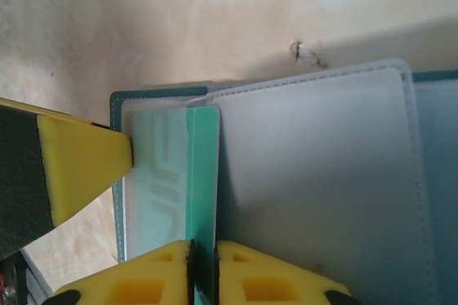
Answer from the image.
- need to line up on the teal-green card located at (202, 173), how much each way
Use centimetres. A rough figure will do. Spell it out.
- Left by zero centimetres, then up by two centimetres.
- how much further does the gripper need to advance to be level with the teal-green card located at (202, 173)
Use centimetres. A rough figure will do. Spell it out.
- One centimetre.
